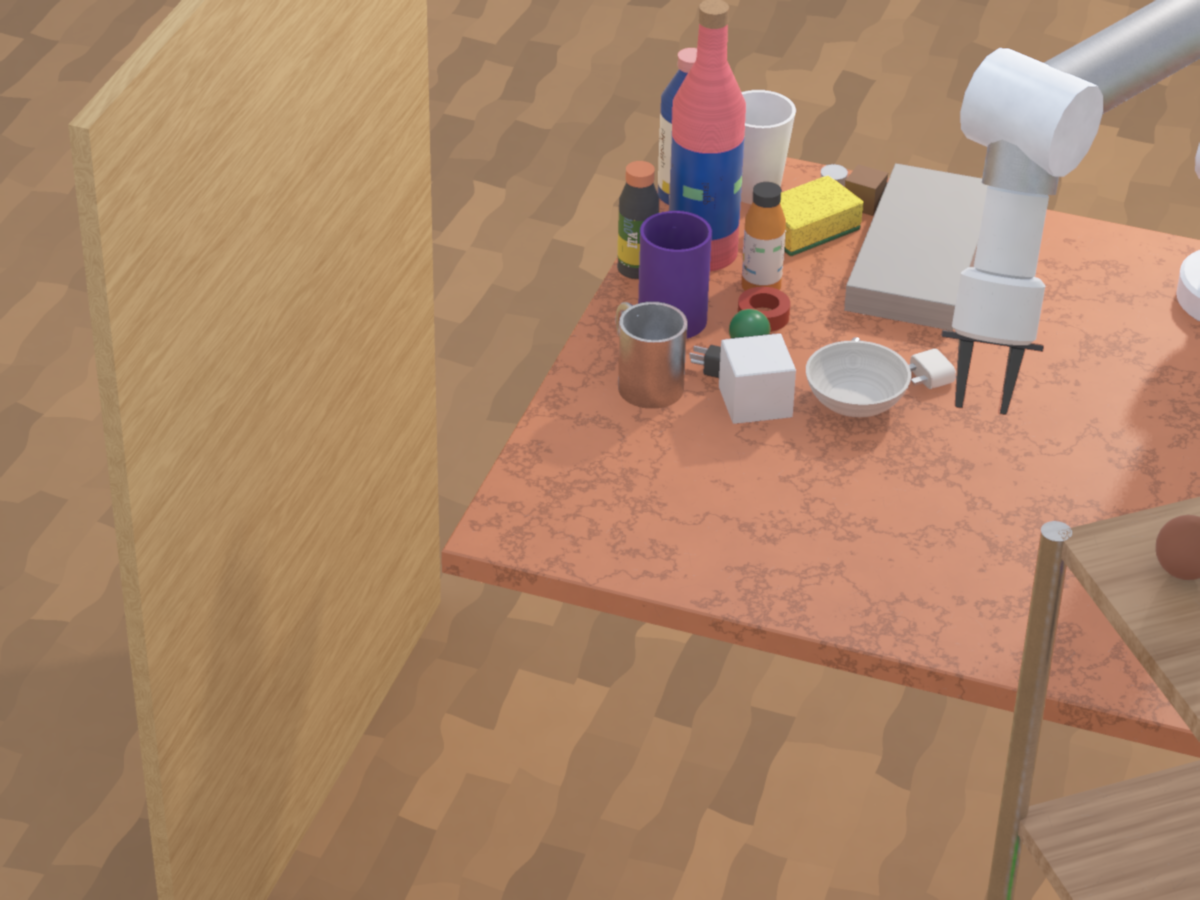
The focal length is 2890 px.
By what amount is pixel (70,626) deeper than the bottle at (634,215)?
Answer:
Measured from the camera, pixel (70,626) sits behind the bottle at (634,215) by 0.82 m.
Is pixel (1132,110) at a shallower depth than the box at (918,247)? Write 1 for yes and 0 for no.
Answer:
0
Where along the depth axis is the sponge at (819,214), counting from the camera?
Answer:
From the viewpoint of this photo, the sponge at (819,214) is 3.10 m away.
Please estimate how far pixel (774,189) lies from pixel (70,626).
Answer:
The vector from pixel (774,189) to pixel (70,626) has a length of 1.32 m.
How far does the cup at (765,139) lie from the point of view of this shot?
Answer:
The distance between the camera and the cup at (765,139) comes out to 3.12 m.
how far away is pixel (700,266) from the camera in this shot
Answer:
Seen from the camera, pixel (700,266) lies at a depth of 2.94 m.
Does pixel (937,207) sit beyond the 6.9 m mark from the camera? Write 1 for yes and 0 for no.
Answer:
0
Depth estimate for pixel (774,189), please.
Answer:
From where the picture was taken, pixel (774,189) is about 2.99 m away.
